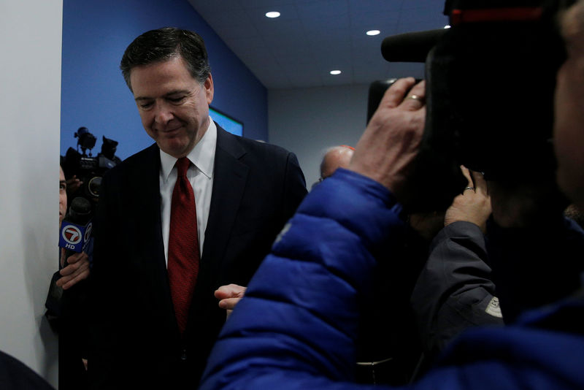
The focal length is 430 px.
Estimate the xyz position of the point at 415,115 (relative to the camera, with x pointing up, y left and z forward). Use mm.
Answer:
(80, -123, 436)

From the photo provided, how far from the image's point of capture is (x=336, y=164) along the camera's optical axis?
235 cm

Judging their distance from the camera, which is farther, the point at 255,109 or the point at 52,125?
the point at 255,109

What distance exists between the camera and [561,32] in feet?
1.09

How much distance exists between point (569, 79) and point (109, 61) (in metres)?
2.89

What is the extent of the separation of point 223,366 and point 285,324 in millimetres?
65

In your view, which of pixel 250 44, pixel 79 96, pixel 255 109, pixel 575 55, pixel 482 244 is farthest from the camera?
pixel 255 109

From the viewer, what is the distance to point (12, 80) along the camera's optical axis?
38.4 inches

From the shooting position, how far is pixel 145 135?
10.5 feet

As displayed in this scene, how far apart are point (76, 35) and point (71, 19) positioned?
9 centimetres

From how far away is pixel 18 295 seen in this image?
102 centimetres

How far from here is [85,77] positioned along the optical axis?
8.27ft

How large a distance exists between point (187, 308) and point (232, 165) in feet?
1.31

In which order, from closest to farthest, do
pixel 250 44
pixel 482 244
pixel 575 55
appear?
pixel 575 55
pixel 482 244
pixel 250 44

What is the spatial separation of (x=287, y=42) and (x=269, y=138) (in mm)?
2285

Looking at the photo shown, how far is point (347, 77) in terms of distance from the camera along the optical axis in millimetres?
6680

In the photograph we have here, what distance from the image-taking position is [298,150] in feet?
23.5

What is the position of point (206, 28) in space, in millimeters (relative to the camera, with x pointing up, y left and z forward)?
(1709, 879, 4453)

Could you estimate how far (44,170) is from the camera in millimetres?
1092

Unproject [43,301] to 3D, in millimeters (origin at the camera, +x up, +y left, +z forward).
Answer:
(-272, 632, 1104)

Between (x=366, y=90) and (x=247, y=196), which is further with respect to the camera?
(x=366, y=90)

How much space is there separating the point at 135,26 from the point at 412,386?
328cm

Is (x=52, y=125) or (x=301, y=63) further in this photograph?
(x=301, y=63)
